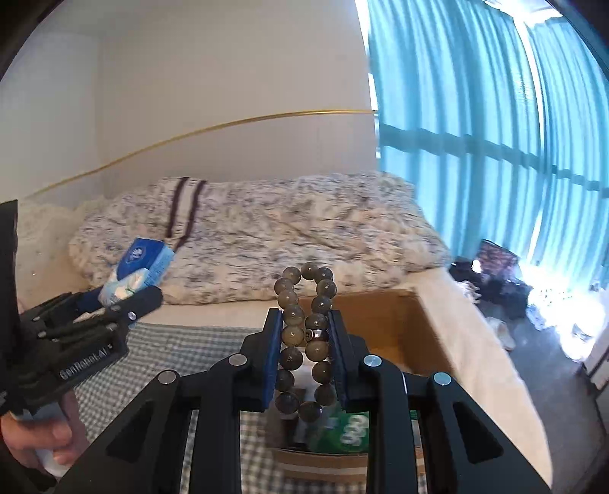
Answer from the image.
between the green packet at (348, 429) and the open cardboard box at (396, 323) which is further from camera open cardboard box
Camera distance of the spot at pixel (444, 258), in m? 0.657
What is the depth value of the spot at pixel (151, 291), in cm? 14.9
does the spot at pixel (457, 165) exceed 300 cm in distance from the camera Nope
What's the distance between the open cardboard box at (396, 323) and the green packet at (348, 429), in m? 0.241
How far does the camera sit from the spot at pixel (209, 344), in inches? 20.2
